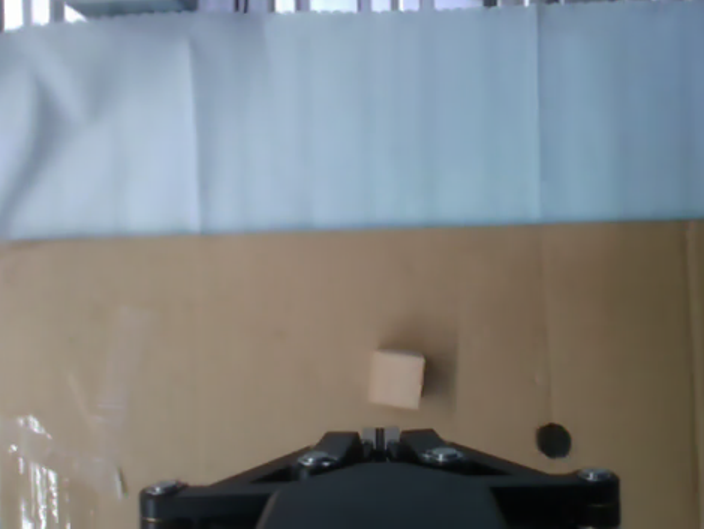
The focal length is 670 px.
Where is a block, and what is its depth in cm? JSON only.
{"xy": [396, 384], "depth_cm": 39.0}
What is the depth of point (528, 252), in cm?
41.7
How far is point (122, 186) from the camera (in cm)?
42.9
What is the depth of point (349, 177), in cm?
42.6
